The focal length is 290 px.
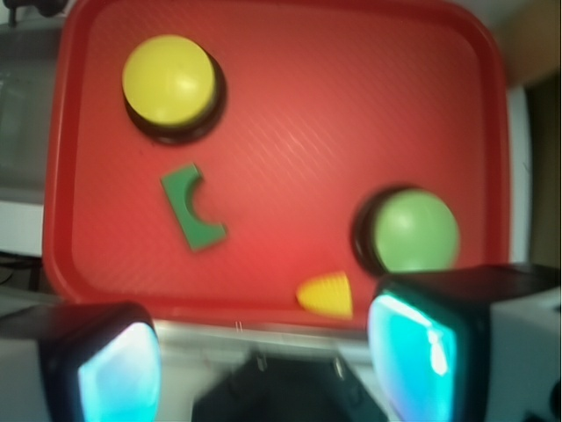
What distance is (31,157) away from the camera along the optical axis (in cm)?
24.3

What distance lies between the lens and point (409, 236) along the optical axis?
0.218 m

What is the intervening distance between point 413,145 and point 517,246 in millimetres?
152

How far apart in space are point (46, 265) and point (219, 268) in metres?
0.138

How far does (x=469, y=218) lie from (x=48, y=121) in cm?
39.4

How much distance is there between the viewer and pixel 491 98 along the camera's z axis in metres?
0.264

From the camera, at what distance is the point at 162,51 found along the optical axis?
0.700 ft

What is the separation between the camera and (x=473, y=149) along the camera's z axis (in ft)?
0.867

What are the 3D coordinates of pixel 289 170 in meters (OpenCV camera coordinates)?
(0.019, -0.038, 0.249)

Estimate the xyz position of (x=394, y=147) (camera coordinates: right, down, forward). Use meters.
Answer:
(0.115, -0.061, 0.257)

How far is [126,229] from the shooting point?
23.8 centimetres

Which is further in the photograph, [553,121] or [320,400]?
[553,121]

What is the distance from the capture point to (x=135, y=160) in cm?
24.1

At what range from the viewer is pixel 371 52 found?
0.260m

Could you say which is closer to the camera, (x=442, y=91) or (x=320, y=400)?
(x=320, y=400)

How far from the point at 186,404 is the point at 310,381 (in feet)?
0.352

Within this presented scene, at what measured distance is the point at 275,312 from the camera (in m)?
0.234

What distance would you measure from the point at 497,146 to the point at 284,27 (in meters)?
0.228

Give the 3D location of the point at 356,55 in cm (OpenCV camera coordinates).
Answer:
(8.2, -14.6, 25.9)

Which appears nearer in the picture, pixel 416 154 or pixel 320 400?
pixel 320 400

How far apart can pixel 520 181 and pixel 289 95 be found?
0.824ft
